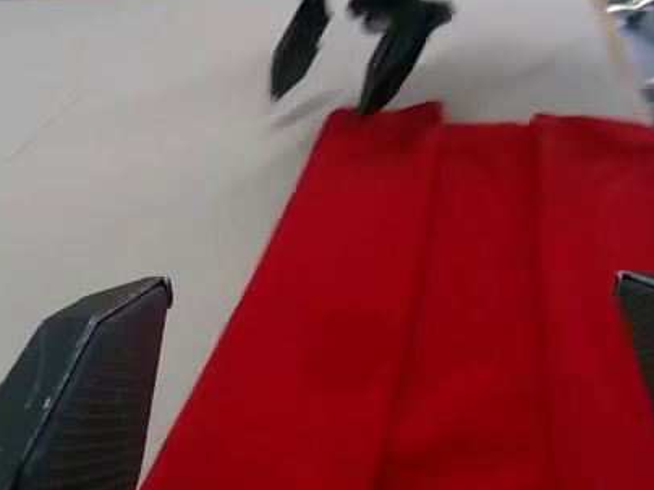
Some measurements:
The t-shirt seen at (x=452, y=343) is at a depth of 24.0 centimeters.
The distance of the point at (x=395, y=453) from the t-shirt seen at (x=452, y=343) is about 5.3 centimeters.
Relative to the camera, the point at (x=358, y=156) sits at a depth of 35.3 centimeters.
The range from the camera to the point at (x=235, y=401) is 22.6 centimeters.
